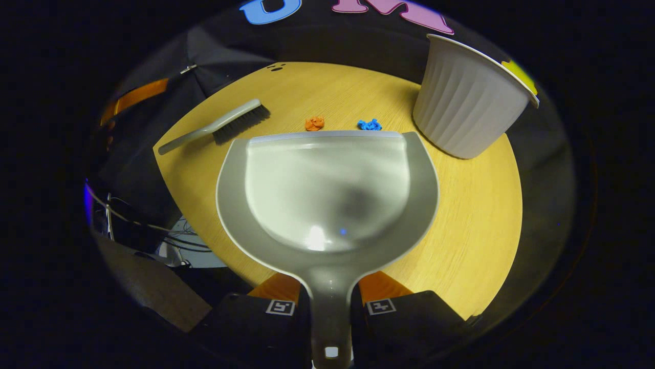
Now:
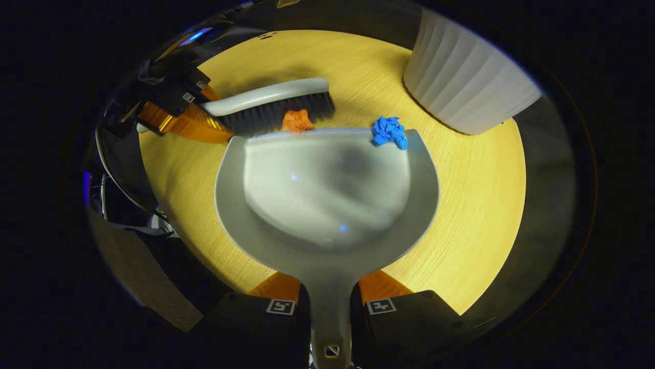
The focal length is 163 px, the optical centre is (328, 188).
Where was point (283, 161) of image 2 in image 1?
moved
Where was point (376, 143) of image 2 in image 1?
moved
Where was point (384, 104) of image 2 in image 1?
hidden
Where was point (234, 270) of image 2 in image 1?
hidden
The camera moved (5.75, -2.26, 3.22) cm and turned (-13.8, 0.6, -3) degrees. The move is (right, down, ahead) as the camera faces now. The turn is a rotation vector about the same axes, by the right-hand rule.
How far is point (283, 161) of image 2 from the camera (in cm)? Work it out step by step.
In image 1: it moved, so can't triangulate
Depth by eye ≈ 18.3 cm
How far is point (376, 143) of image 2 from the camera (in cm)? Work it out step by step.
In image 1: it moved, so can't triangulate
Depth by eye ≈ 18.0 cm
